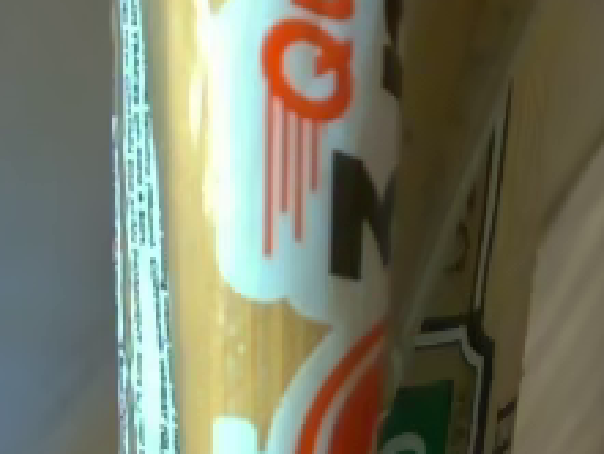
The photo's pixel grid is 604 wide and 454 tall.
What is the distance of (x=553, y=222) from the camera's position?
27.8 cm

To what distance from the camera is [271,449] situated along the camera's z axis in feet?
0.200

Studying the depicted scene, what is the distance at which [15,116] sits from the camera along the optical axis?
0.599 feet

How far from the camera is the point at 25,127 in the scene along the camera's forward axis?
18.6cm

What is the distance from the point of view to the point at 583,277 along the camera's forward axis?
0.881ft

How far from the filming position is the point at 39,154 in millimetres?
190

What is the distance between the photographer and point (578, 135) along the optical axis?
0.271 meters

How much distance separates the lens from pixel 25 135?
0.186 meters
